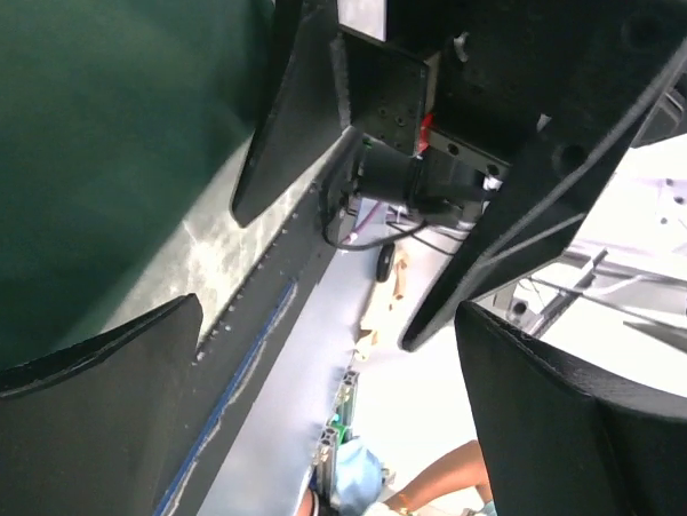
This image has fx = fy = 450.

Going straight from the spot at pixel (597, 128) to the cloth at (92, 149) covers 0.156 meters.
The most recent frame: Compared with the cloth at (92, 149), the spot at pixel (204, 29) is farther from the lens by 0.035 meters.
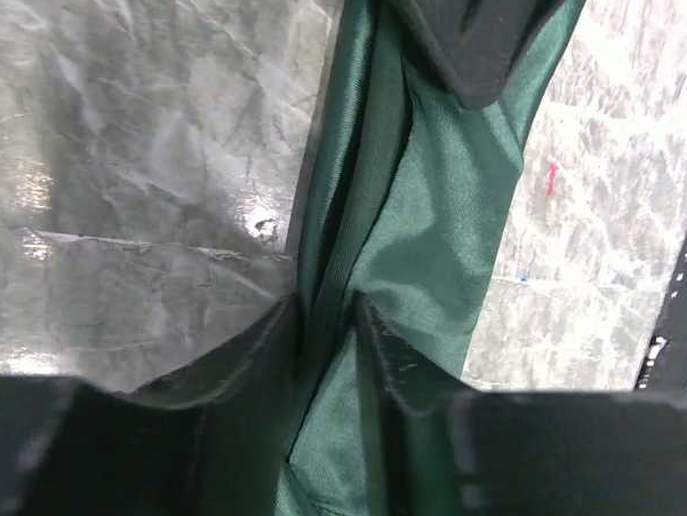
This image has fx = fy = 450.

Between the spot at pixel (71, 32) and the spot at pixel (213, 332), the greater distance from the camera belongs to the spot at pixel (213, 332).
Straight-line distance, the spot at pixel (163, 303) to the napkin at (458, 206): 0.108 meters.
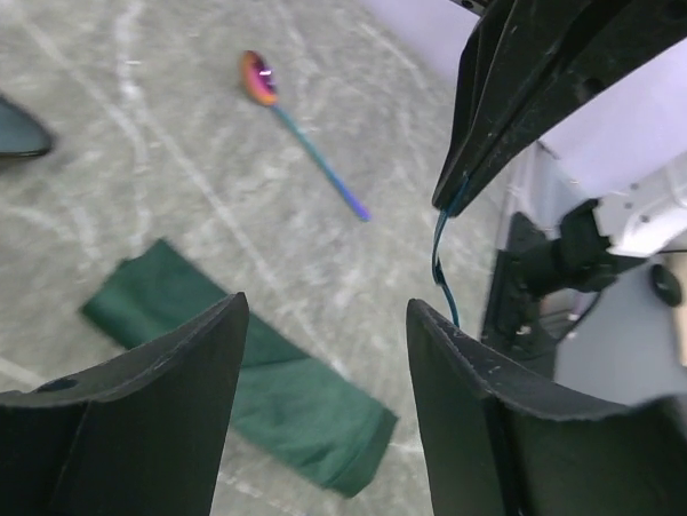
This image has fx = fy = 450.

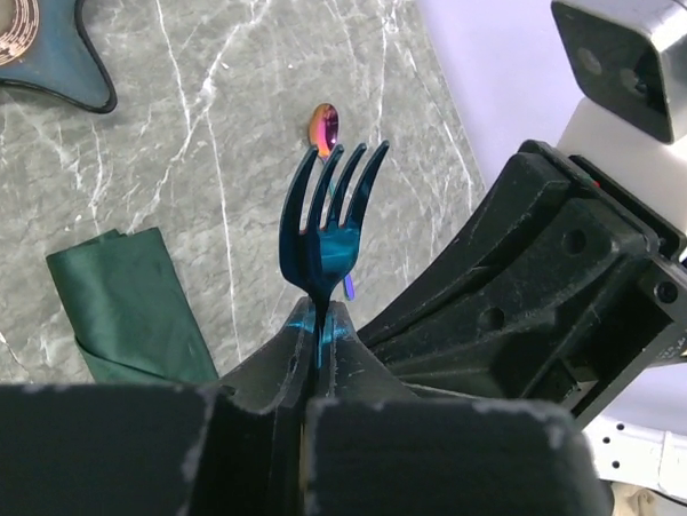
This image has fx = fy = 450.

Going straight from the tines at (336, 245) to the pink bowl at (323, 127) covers 0.360 meters.
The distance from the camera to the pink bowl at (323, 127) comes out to 0.464 meters.
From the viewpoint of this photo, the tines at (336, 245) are 0.130 meters away.
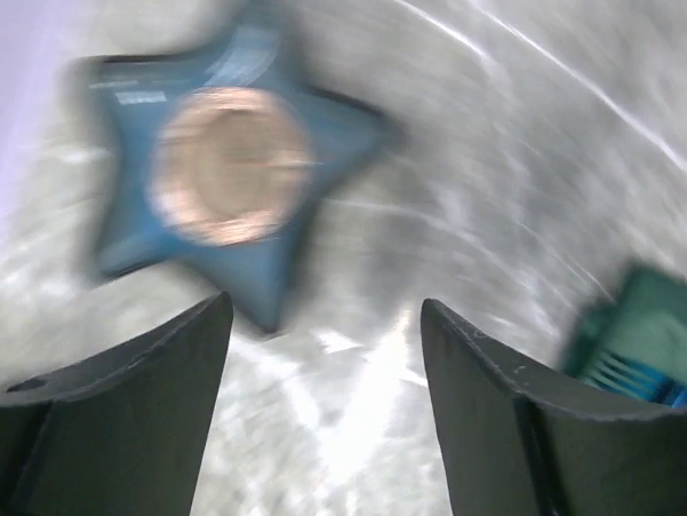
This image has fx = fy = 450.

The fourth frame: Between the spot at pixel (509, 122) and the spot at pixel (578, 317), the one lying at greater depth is the spot at pixel (509, 122).
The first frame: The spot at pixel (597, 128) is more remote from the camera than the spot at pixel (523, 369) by 0.027 meters.
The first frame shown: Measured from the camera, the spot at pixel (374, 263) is 0.848 meters away.
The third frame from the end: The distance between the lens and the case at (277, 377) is 0.339 meters.
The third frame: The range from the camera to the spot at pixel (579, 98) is 0.153 meters.
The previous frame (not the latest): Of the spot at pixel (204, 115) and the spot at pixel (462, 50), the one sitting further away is the spot at pixel (462, 50).
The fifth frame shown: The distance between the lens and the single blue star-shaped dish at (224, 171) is 0.300 meters.
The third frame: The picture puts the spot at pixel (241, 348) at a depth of 0.146 meters.
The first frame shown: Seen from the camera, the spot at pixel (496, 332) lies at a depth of 0.111 meters.
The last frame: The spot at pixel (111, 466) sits 0.076 meters from the camera.
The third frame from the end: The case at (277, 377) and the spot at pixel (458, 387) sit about 0.272 meters from each other.
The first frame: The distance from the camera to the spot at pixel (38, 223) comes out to 0.136 meters.
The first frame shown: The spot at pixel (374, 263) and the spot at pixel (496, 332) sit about 0.737 meters from each other.
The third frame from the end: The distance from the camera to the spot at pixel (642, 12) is 0.124 meters.
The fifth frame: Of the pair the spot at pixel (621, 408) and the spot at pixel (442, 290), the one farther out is the spot at pixel (442, 290).
